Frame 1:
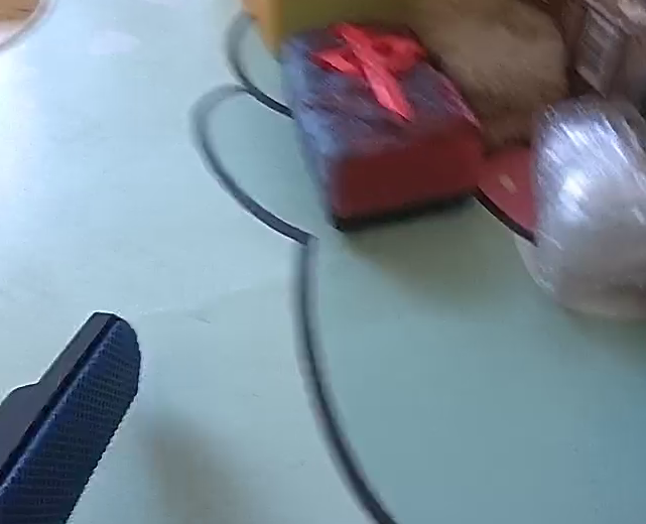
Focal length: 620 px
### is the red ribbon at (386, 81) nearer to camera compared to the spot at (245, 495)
nope

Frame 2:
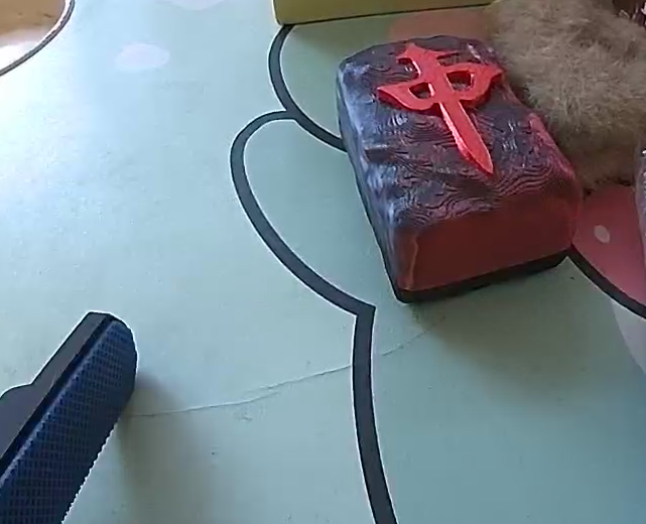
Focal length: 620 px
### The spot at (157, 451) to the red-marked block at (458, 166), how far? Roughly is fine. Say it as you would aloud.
seventy-eight millimetres

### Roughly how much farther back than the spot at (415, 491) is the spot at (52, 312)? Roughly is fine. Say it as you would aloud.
twenty-eight millimetres

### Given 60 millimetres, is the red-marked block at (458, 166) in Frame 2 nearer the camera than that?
nope

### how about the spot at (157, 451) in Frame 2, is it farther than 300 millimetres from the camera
nope

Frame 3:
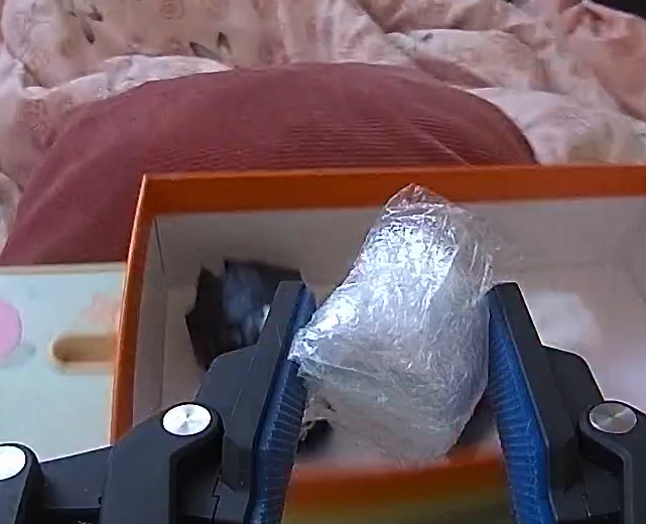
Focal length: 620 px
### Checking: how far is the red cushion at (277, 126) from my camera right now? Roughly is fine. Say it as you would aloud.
three hundred twenty-five millimetres

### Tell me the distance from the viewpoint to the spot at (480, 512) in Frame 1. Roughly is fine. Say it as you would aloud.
one hundred eight millimetres

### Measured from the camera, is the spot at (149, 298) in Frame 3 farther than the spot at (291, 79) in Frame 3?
nope

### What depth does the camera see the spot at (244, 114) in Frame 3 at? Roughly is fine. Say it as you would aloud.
three hundred twenty-nine millimetres

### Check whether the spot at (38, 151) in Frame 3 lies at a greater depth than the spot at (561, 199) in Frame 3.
yep

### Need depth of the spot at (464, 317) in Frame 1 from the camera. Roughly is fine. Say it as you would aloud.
one hundred thirty-six millimetres

